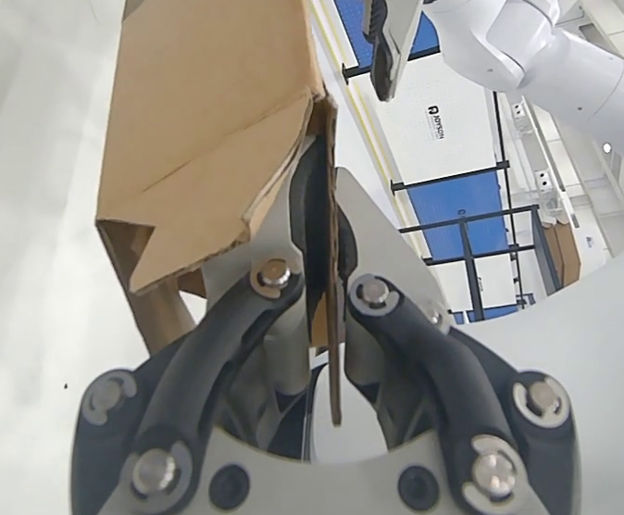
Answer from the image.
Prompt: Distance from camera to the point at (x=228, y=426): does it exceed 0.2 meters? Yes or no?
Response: no

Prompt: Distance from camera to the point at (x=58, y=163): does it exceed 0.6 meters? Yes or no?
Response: no

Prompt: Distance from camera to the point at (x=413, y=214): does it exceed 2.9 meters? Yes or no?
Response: yes

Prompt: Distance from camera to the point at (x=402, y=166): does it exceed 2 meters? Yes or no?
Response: yes

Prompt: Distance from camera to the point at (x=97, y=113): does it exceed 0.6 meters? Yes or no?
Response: no

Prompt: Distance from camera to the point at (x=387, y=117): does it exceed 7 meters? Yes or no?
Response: no

